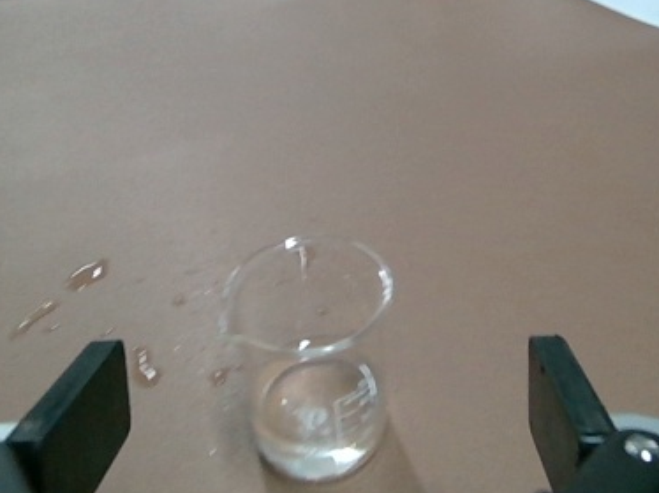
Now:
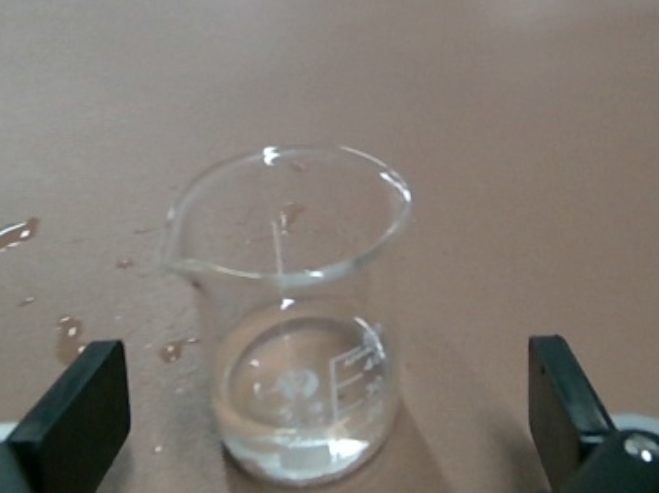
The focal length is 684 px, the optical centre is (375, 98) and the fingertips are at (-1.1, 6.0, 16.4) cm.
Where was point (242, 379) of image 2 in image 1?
[273, 403]
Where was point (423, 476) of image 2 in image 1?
[402, 476]
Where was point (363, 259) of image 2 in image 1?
[360, 335]
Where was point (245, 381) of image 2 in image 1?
[275, 404]
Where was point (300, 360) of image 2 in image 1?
[314, 397]
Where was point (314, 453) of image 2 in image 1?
[323, 462]
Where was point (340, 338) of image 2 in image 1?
[345, 377]
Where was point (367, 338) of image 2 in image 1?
[362, 384]
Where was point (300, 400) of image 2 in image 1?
[314, 426]
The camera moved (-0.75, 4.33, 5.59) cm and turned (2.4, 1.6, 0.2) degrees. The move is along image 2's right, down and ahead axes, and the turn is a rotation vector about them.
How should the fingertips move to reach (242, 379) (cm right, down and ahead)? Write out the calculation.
In image 1: (273, 403)
Lens distortion: small
Corrected for the turn = (273, 403) rotated by (-2.4, -1.6, -0.2) degrees = (252, 440)
Disparity in y = 440 − 379 = 61 px
Pixels from centre = 440 − 98 = 342 px
Depth = (focal length × move down − pixels from centre × move ahead) / disparity = (684 × 4.33 − 342 × 5.59) / 61 = (2961.72 − 1911.78) / 61 = 1049.94 / 61 = 17.2 cm
Right of the camera = (x − centre x) × depth / focal length = (242 − 375) × 17.2 / 684 = -3.3 cm
Down from the camera = (y − centre y) × depth / focal length = (379 − 98) × 17.2 / 684 = 7.1 cm
From the fingertips = (right, down, depth) − fingertips = (-3.3, 7.1, 17.2) − (-1.1, 6.0, 16.4) = (-2.2, 1.1, 0.8) cm
Between the fingers? maybe
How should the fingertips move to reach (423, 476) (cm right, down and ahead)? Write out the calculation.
In image 1: (402, 476)
Lens distortion: small
Corrected for the turn = (402, 476) rotated by (-2.4, -1.6, -0.2) degrees = (385, 514)
Disparity in x = 385 − 423 = -38 px
Pixels from centre = 385 − 375 = 10 px
Depth = (focal length × move right − pixels from centre × move ahead) / disparity = (684 × (-0.75) − 10 × 5.59) / (-38) = (-513 − 55.9) / (-38) = -568.9 / (-38) = 15.0 cm
Right of the camera = (x − centre x) × depth / focal length = (423 − 375) × 15.0 / 684 = 1.1 cm
Down from the camera = (y − centre y) × depth / focal length = (476 − 98) × 15.0 / 684 = 8.3 cm
From the fingertips = (right, down, depth) − fingertips = (1.1, 8.3, 15.0) − (-1.1, 6.0, 16.4) = (2.2, 2.3, -1.4) cm
Between the fingers? no
